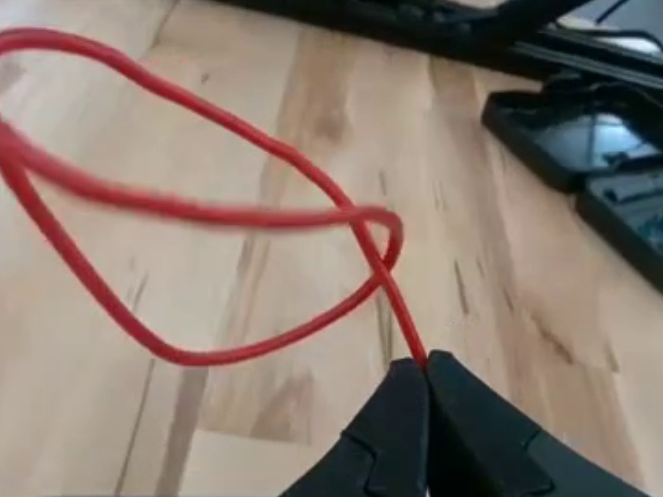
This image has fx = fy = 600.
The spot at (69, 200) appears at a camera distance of 27.7 centimetres.
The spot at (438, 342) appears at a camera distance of 25.6 centimetres.
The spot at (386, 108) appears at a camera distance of 39.9 centimetres.
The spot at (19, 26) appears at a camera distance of 38.1 centimetres.
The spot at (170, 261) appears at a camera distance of 26.2 centimetres.
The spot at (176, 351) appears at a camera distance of 21.9 centimetres.
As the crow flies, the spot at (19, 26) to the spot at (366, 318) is 29.0 centimetres.
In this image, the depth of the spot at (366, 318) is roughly 25.9 centimetres.
